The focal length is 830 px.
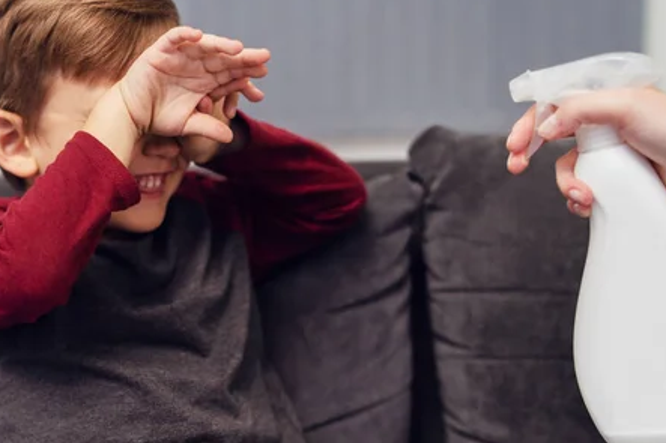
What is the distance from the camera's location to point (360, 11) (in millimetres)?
1682

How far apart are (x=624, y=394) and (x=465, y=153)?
43 cm

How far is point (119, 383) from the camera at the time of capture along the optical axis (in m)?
0.85

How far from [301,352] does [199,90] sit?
37cm

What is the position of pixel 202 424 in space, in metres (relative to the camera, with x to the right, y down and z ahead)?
(-0.13, 0.20, 0.84)

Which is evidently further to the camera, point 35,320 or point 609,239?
point 35,320

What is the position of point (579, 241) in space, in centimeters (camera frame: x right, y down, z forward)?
(28, 2, 95)

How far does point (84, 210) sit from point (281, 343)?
36cm

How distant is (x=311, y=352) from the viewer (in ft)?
3.35

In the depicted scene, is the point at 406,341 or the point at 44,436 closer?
the point at 44,436

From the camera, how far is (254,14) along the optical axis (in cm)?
166

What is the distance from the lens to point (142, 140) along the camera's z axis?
2.75 ft

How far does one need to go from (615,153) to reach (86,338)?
543 millimetres

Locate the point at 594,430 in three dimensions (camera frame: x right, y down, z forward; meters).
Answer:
(0.29, 0.23, 0.91)

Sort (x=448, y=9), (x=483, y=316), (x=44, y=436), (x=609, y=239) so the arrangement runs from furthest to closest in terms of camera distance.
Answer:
(x=448, y=9) > (x=483, y=316) > (x=44, y=436) > (x=609, y=239)

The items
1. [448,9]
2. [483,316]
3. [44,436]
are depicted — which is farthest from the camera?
[448,9]

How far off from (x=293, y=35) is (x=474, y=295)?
86 centimetres

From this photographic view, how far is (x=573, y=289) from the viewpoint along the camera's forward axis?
3.09 ft

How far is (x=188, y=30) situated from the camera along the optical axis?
0.73 meters

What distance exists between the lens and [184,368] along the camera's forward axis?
87 centimetres

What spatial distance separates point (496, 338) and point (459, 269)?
96mm

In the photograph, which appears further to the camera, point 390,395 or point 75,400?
point 390,395

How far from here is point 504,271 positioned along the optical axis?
98cm
